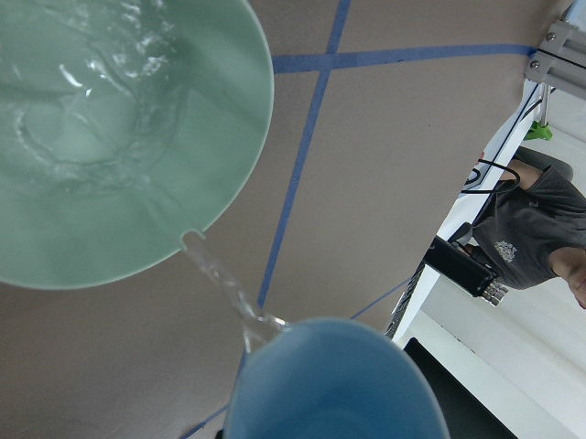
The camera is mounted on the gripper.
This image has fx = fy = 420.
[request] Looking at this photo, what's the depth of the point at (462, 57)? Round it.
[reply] I'd say 37 cm.
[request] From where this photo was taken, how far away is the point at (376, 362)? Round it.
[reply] Maybe 16 cm.
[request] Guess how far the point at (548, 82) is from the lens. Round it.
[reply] The depth is 52 cm.
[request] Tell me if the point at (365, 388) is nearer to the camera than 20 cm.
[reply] yes
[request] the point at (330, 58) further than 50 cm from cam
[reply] no
